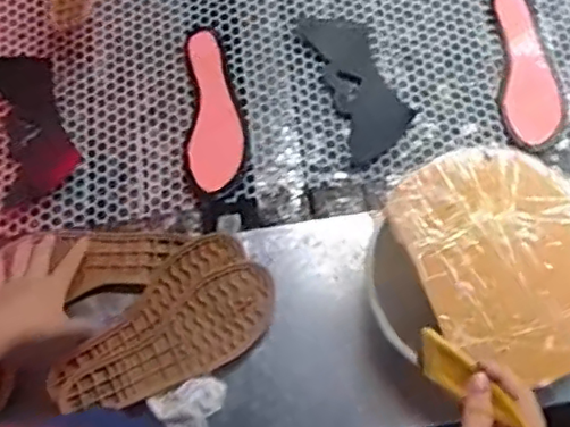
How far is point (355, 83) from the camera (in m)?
0.89
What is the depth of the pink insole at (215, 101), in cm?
87.7
